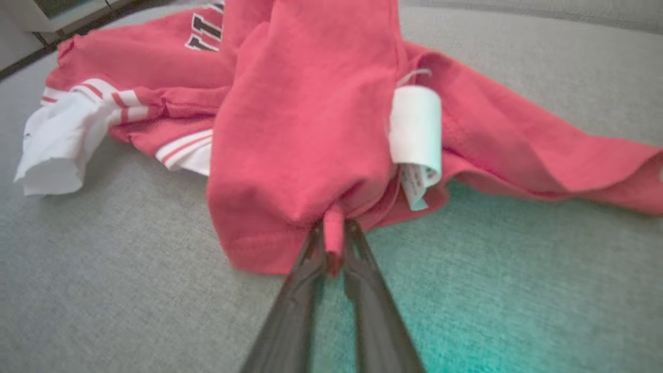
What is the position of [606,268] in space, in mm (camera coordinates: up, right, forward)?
(-24, 106, 93)

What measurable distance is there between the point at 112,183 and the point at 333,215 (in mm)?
152

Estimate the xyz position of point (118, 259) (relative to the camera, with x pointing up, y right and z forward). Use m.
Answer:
(-0.027, -0.110, 0.128)

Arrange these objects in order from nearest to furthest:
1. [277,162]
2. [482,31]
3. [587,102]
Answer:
[277,162] → [587,102] → [482,31]

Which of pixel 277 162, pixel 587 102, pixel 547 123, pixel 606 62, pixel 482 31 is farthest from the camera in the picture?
pixel 482 31

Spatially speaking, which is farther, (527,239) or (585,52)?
(585,52)

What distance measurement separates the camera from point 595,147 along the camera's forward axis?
112 millimetres

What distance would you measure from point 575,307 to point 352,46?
130 mm

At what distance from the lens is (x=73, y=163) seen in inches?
5.20

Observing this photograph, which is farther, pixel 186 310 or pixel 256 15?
pixel 256 15

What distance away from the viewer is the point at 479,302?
94 millimetres

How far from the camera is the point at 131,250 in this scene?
0.426 feet

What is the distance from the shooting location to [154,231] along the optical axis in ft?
0.435

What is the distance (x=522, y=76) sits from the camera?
6.35 inches

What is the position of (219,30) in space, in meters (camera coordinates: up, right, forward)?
(0.136, -0.086, 0.191)

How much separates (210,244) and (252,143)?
0.058m

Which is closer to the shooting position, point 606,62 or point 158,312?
point 158,312

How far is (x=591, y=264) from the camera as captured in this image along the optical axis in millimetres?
95

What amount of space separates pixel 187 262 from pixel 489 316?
0.131m

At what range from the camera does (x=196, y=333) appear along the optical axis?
4.15 inches

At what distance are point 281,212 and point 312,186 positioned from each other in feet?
0.051

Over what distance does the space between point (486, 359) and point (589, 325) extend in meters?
0.040

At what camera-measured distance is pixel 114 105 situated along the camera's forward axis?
153 mm
